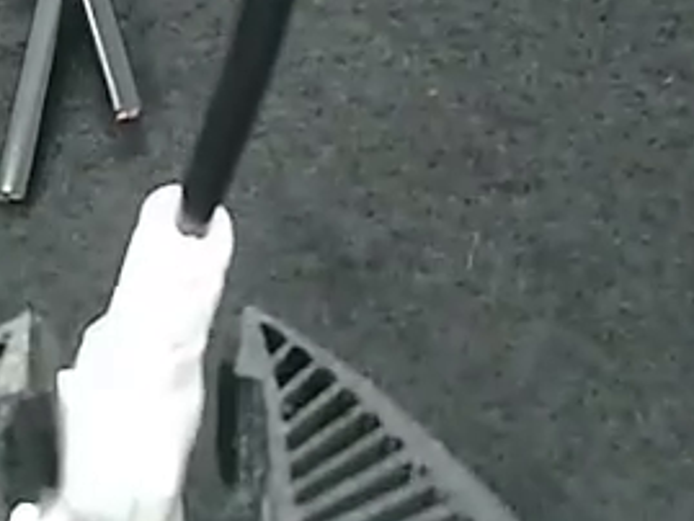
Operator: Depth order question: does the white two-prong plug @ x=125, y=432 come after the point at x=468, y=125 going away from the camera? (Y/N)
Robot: N
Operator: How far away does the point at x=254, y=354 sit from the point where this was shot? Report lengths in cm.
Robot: 12.2cm
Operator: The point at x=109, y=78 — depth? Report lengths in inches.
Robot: 6.8in
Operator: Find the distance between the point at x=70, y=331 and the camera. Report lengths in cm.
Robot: 15.9cm
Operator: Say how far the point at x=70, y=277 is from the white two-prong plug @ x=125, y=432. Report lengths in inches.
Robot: 2.1in
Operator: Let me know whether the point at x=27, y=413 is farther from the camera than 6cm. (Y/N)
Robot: Y
